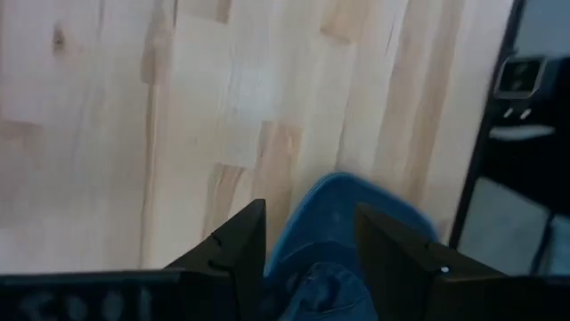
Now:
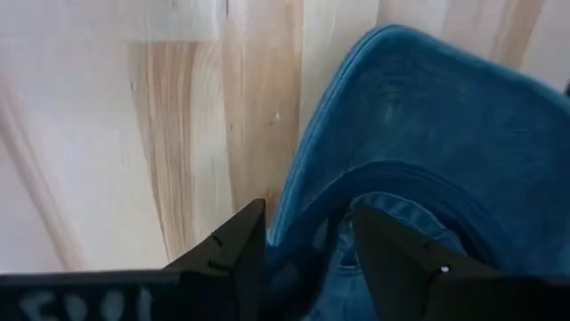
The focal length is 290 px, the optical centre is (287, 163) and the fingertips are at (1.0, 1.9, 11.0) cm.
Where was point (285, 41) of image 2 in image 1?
[286, 174]
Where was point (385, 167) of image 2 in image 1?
[332, 249]
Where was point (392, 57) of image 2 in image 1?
[339, 188]
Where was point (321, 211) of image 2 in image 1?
[293, 266]
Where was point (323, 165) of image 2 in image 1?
[297, 237]
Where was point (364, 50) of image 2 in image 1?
[324, 182]
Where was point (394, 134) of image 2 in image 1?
[338, 227]
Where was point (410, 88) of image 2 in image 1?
[349, 206]
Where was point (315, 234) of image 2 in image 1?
[288, 280]
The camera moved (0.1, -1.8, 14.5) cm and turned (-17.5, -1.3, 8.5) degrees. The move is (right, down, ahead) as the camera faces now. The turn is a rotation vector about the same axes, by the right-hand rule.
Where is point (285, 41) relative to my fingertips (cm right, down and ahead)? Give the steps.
In image 1: (286, 174)
Lens distortion: small
Without the rotation = (286, 174) rotated by (17.5, 1.3, -8.5) degrees = (288, 83)
Shift in y = 83 - 41 = 42 px
Pixels from centre = 83 - 163 = -80 px
Depth = (focal length * move down - pixels from centre * move ahead) / shift = (290 * (-1.8) - (-80) * 14.5) / 42 = (-522 - (-1160)) / 42 = 638 / 42 = 15.2 cm
Right of the camera = (x - centre x) * depth / focal length = (285 - 287) * 15.2 / 290 = -0.1 cm
Down from the camera = (y - centre y) * depth / focal length = (41 - 163) * 15.2 / 290 = -6.4 cm
From the fingertips = (right, down, depth) - fingertips = (-0.1, -6.4, 15.2) - (1.0, 1.9, 11.0) = (-1.1, -8.3, 4.2) cm
Between the fingers? no
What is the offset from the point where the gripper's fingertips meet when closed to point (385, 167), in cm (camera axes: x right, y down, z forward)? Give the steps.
In image 1: (332, 249)
Lens distortion: small
Without the rotation = (332, 249) rotated by (17.5, 1.3, -8.5) degrees = (342, 151)
Shift in x = 342 - 385 = -43 px
Pixels from centre = 342 - 287 = 55 px
Depth = (focal length * move right - pixels from centre * move ahead) / shift = (290 * 0.1 - 55 * 14.5) / (-43) = (29 - 797.5) / (-43) = -768.5 / (-43) = 17.9 cm
Right of the camera = (x - centre x) * depth / focal length = (385 - 287) * 17.9 / 290 = 6.0 cm
Down from the camera = (y - centre y) * depth / focal length = (167 - 163) * 17.9 / 290 = 0.2 cm
From the fingertips = (right, down, depth) - fingertips = (6.0, 0.2, 17.9) - (1.0, 1.9, 11.0) = (5.0, -1.7, 6.9) cm
Between the fingers? no
